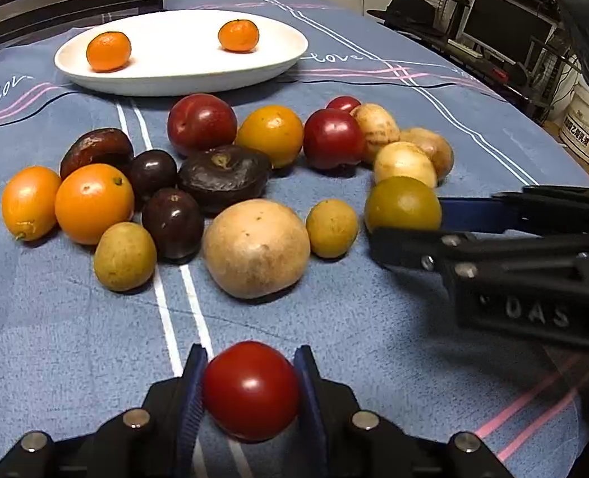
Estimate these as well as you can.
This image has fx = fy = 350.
**Measured from the camera, is the small red tomato at (249,390) farther than the spot at (259,240)? True or false?**
False

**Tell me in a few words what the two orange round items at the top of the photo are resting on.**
A white dish

**camera to the spot at (320,422) distance pls
I need it in cm. Use a full sentence.**
The spot at (320,422) appears at a camera distance of 7.4 centimetres.

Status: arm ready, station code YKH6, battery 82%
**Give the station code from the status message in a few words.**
YKH6

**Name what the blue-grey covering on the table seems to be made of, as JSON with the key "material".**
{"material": "fabric"}

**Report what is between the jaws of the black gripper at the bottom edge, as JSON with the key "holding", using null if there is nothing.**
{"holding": "a shiny red round item, like a small tomato"}

